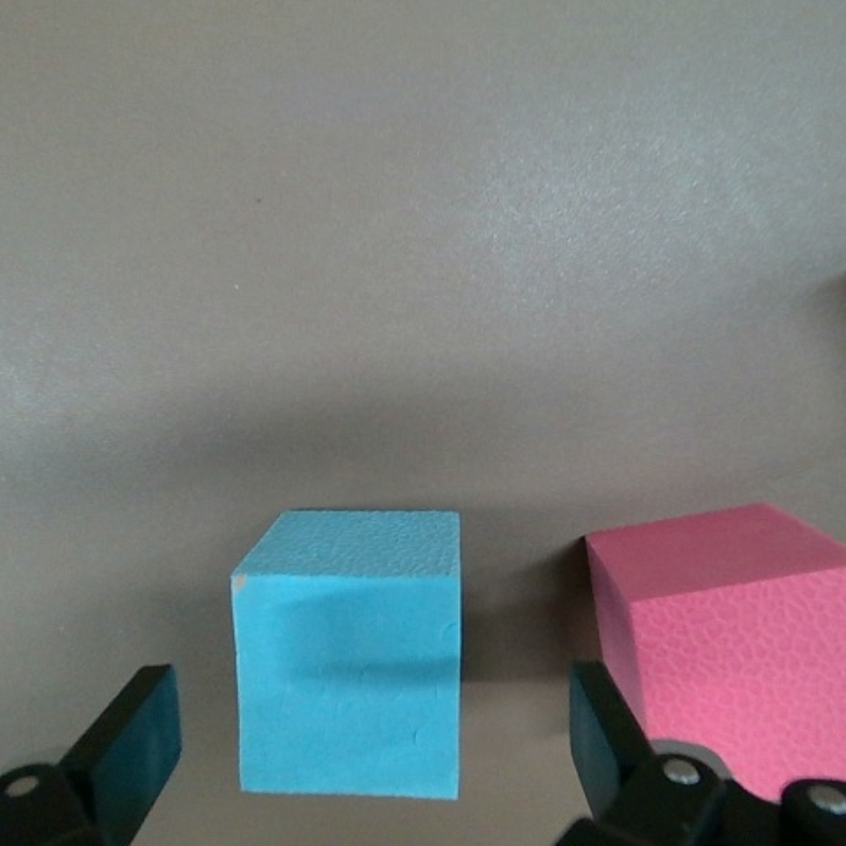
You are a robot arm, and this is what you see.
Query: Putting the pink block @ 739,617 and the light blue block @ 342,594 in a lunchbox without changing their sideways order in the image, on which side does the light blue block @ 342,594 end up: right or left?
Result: Left
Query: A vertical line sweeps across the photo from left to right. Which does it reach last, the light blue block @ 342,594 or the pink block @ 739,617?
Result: The pink block
